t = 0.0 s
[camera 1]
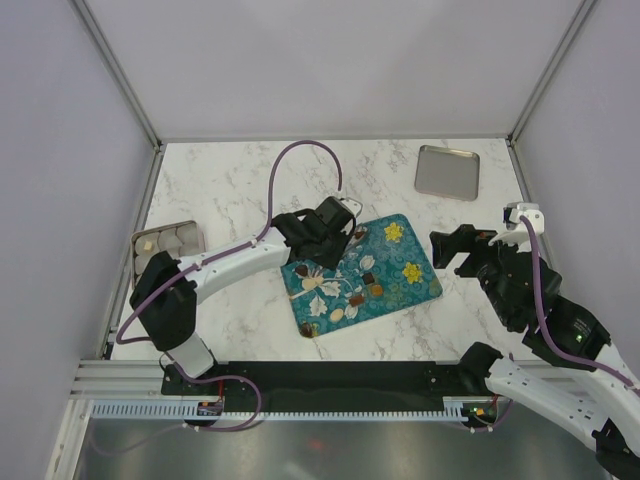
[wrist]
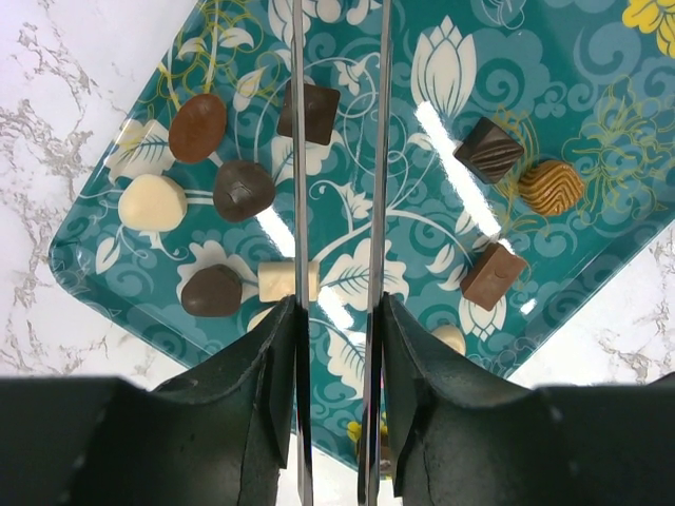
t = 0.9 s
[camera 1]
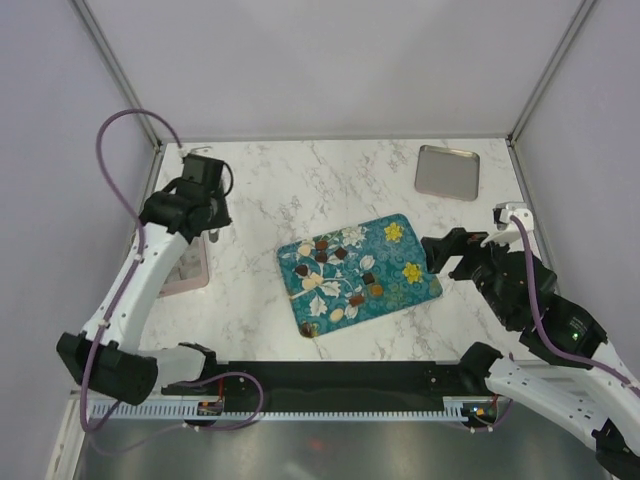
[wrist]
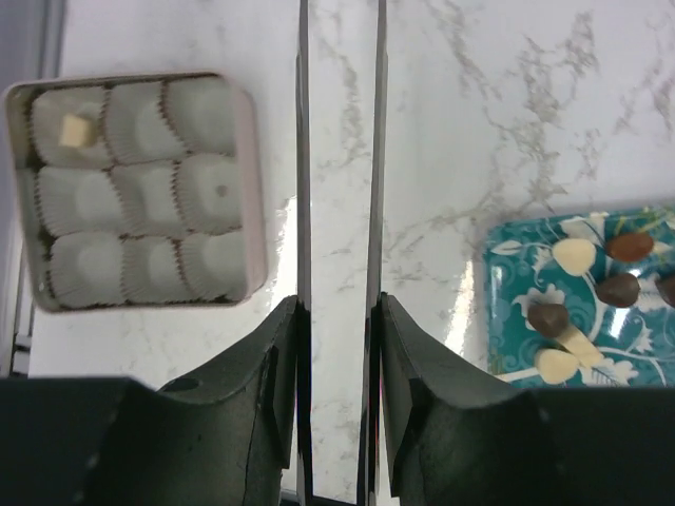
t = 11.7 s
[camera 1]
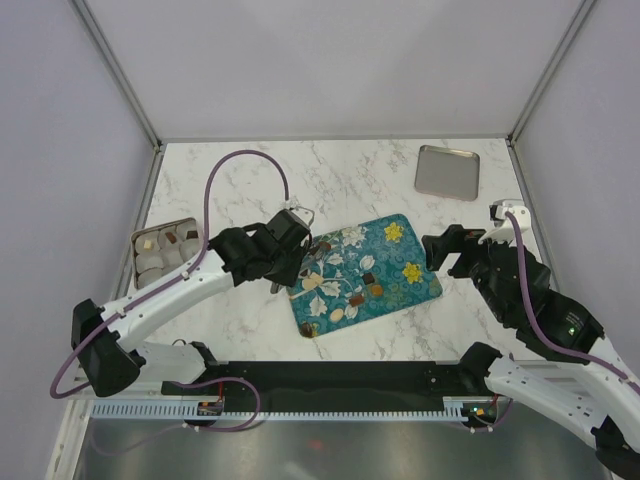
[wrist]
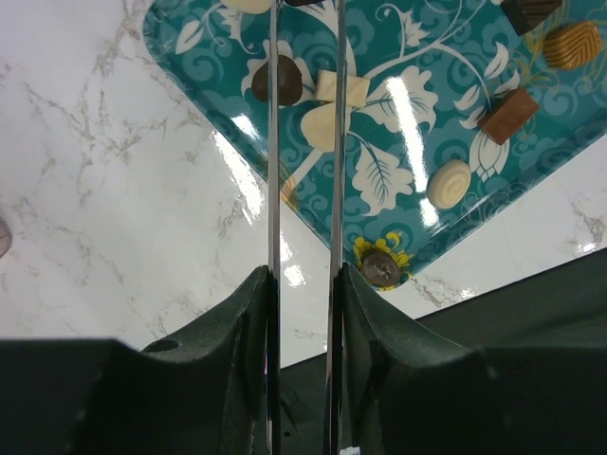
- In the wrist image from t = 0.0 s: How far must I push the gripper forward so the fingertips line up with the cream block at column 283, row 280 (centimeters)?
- around 6 centimetres
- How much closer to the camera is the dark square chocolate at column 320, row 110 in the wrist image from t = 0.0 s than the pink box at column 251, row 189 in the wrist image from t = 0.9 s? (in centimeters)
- 13 centimetres
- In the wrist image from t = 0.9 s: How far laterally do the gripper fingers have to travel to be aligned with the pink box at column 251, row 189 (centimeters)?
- left 7 centimetres
